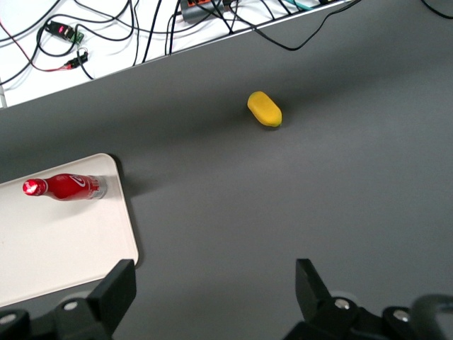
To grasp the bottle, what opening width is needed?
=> 4.9 centimeters
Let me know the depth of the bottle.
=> 48.4 centimeters
